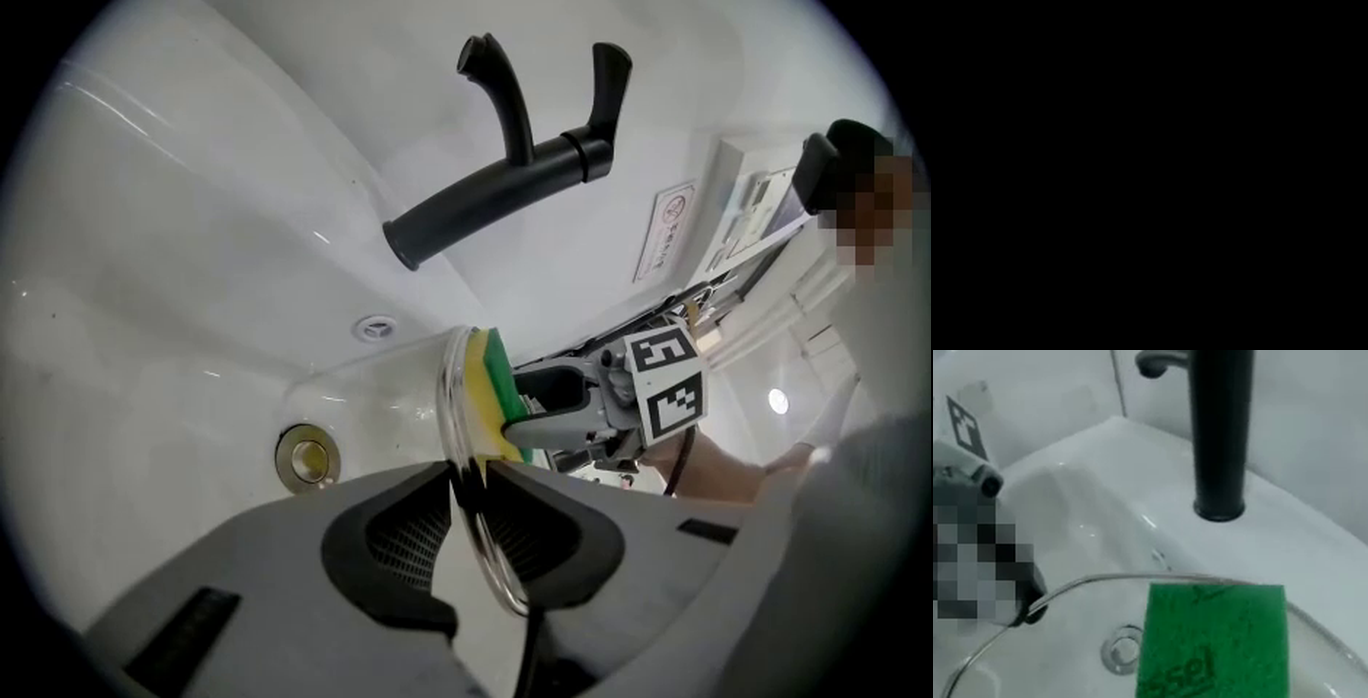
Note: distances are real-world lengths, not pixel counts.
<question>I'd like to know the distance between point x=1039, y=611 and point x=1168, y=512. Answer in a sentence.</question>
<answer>A straight line from point x=1039, y=611 to point x=1168, y=512 would be 13.3 centimetres long.</answer>
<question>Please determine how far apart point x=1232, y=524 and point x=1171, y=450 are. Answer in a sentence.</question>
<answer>The Euclidean distance from point x=1232, y=524 to point x=1171, y=450 measures 15.7 centimetres.</answer>
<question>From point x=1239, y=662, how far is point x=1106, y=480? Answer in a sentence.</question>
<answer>From point x=1239, y=662 to point x=1106, y=480 it is 25.4 centimetres.</answer>
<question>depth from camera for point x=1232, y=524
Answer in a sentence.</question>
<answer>In this image, the depth of point x=1232, y=524 is roughly 18.2 centimetres.</answer>
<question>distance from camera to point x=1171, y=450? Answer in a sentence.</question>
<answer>Seen from the camera, point x=1171, y=450 lies at a depth of 30.3 centimetres.</answer>
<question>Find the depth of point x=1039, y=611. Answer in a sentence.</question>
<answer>The distance between the lens and point x=1039, y=611 is 15.3 centimetres.</answer>
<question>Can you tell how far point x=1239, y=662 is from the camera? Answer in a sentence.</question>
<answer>In this image, the depth of point x=1239, y=662 is roughly 7.6 centimetres.</answer>
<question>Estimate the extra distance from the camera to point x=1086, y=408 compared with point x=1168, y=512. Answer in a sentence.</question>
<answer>The range offset of point x=1086, y=408 beyond point x=1168, y=512 is 26.2 centimetres.</answer>
